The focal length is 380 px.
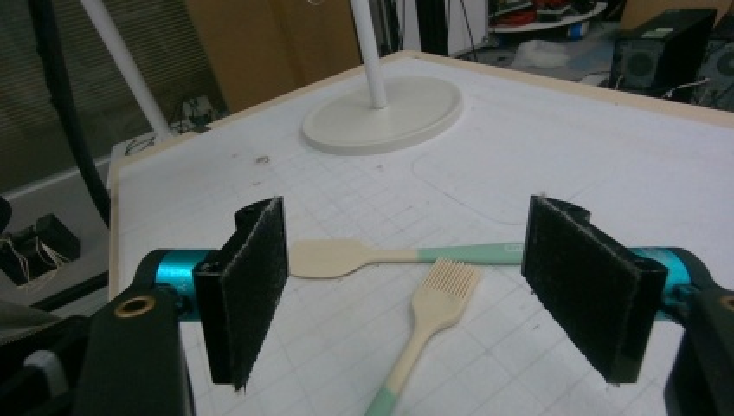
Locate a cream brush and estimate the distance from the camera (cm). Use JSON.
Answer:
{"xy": [437, 300], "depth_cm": 22.9}

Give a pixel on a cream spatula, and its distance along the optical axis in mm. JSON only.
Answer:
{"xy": [347, 257], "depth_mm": 286}

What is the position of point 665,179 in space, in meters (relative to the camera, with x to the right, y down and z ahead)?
(0.229, -0.021, 0.287)

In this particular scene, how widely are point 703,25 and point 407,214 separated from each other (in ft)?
5.260

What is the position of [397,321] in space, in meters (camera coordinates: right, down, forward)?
(0.019, 0.071, 0.233)

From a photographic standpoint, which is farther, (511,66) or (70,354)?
(511,66)

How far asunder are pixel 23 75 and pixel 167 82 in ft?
2.407

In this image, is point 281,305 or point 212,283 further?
point 281,305

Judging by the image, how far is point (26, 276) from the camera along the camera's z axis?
1498mm

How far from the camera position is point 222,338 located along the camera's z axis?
72 mm

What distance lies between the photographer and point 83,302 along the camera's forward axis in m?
1.298

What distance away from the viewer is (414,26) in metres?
1.622

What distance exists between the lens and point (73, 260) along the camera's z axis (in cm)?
155.5

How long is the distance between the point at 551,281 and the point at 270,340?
0.635 feet

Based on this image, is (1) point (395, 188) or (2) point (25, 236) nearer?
(1) point (395, 188)

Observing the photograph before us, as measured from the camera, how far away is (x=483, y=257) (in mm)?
252

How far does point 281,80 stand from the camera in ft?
6.461

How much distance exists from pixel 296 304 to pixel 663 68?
1.591 metres

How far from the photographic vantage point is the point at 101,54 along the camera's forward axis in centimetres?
218.3
